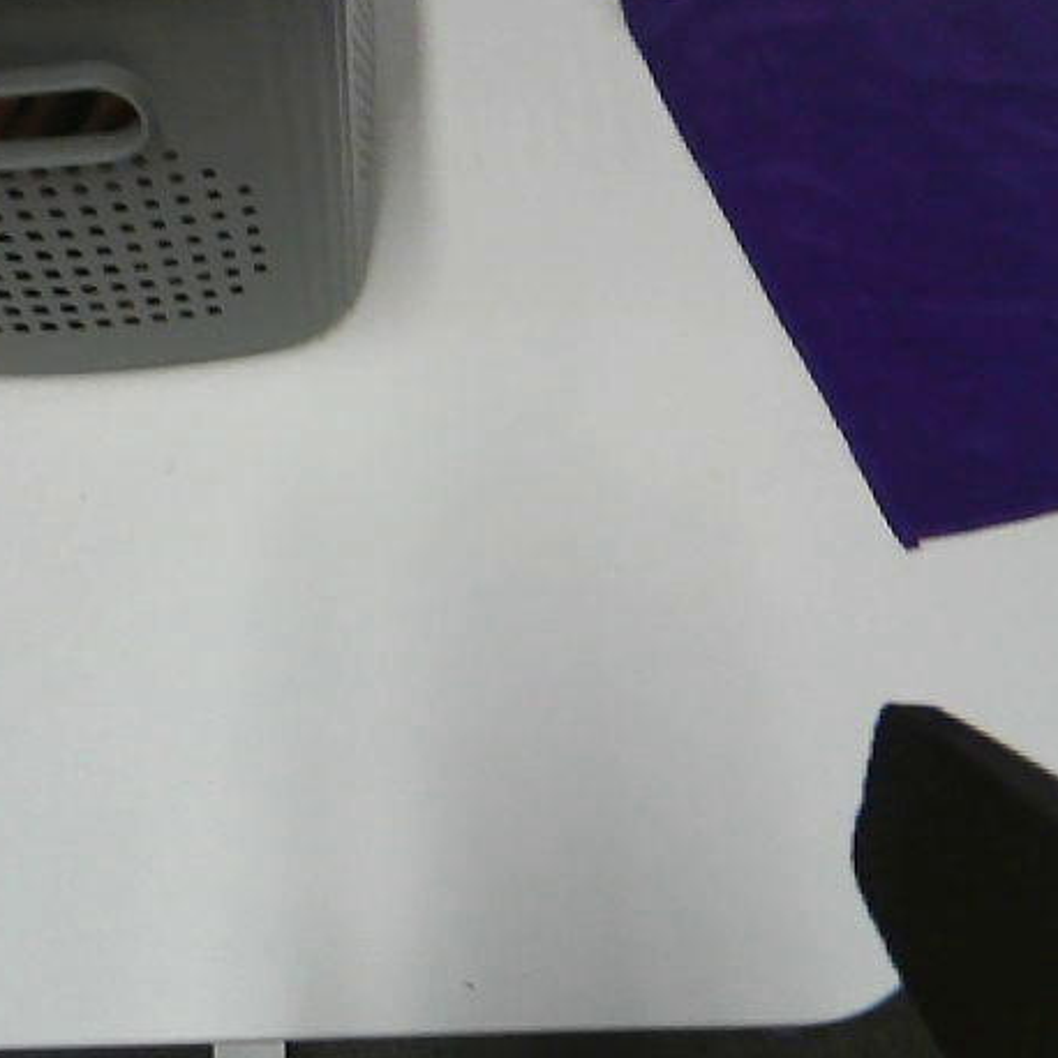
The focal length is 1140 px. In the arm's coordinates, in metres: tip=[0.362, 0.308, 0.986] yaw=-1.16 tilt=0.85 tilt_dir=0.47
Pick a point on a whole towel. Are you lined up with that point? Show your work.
Whole towel: pixel (922, 158)
Spot straight below the gripper: (435, 985)
Error right in the picture ~ 0.204 m
Error up in the picture ~ 0.317 m
Picture right, in the arm's axes = (cos(yaw), sin(yaw)) = (cos(-1.16), sin(-1.16)) = (0.399, -0.917)
Picture up, in the arm's axes = (-sin(yaw), cos(yaw)) = (0.917, 0.399)
Move = error right * picture right + error up * picture up = 0.204 * (0.399, -0.917) + 0.317 * (0.917, 0.399) = (0.372, -0.061) m
New position = tip + move = (0.362, 0.308) + (0.372, -0.061) = (0.734, 0.247) m
Length of the move = sqrt(0.372**2 + (-0.061)**2) = 0.377 m
Lined up (within 0.02 m)? 0.377 >= 0.02, so no
